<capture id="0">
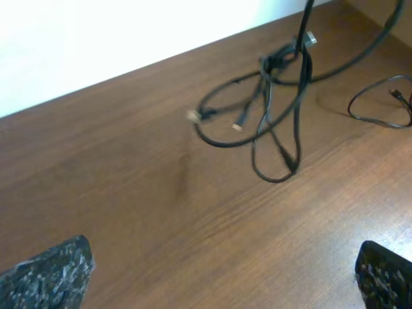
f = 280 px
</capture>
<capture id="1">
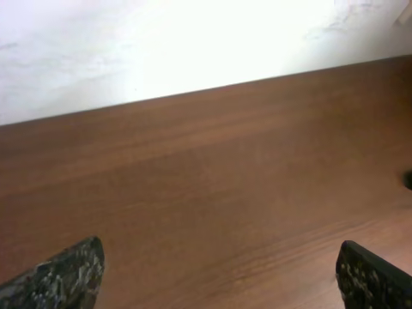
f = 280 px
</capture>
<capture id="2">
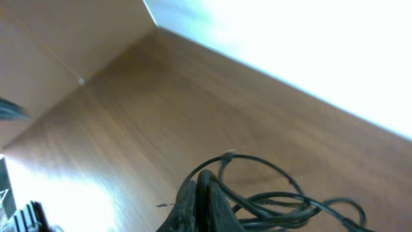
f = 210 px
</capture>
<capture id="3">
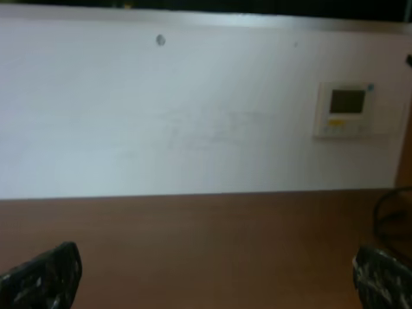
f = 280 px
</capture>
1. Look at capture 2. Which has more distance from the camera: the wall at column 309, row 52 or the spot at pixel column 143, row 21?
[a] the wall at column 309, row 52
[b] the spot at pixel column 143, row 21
b
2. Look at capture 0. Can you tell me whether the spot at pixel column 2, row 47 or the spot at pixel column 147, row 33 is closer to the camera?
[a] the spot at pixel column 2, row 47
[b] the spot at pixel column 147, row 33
a
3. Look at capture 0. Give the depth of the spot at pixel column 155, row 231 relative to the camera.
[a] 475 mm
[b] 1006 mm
a
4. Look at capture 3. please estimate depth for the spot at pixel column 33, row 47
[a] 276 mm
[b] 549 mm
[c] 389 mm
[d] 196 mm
b
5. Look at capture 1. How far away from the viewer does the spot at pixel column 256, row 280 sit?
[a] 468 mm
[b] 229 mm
a
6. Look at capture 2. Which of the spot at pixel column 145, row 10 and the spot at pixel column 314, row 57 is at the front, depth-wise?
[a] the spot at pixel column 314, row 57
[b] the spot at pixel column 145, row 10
a
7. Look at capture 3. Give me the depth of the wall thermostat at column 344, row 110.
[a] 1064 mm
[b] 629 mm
b
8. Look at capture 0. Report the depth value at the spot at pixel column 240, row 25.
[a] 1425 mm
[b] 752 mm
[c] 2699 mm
b
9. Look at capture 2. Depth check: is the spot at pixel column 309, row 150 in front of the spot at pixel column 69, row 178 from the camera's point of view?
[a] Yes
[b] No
a
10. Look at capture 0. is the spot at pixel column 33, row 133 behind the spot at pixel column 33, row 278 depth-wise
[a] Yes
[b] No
a
